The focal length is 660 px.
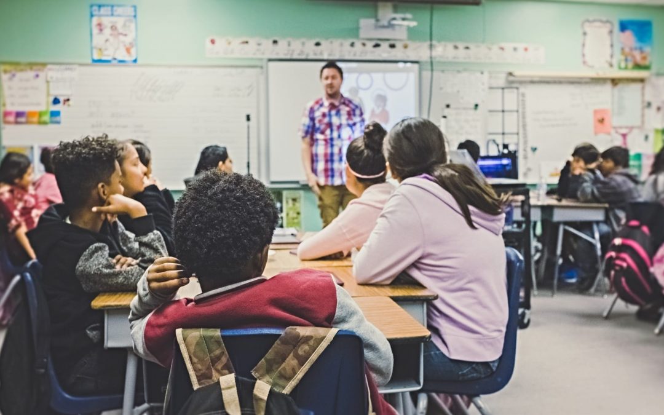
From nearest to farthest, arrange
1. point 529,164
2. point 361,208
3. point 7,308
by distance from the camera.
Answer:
1. point 361,208
2. point 7,308
3. point 529,164

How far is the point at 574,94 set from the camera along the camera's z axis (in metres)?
6.63

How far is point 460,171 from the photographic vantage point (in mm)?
2064

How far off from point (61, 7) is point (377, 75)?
2.88 m

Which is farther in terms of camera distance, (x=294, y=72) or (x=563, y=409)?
(x=294, y=72)

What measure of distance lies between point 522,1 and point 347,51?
1892 mm

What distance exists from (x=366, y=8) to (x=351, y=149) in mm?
3982

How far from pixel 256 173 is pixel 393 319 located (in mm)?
4537

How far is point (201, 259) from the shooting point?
1.15 meters

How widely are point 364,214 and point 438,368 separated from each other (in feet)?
2.29

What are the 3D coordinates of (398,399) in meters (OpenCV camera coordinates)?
(0.19, 0.56, 1.91)

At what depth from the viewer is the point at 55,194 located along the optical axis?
4.60m

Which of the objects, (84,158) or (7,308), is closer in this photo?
(84,158)

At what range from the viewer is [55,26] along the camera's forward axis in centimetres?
577

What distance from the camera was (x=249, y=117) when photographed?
577cm

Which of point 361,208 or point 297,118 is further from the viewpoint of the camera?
point 297,118

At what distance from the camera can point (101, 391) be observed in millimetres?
1895

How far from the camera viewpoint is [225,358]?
1034 millimetres

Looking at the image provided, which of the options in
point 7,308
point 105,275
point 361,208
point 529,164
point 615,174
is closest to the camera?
point 105,275

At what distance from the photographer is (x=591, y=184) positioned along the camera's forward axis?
211 inches

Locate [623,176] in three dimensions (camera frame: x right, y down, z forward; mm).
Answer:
(2324, -250, 5250)

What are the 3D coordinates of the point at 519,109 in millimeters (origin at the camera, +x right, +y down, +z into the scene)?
(1856, -975, 6520)

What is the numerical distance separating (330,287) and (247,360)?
0.20 meters
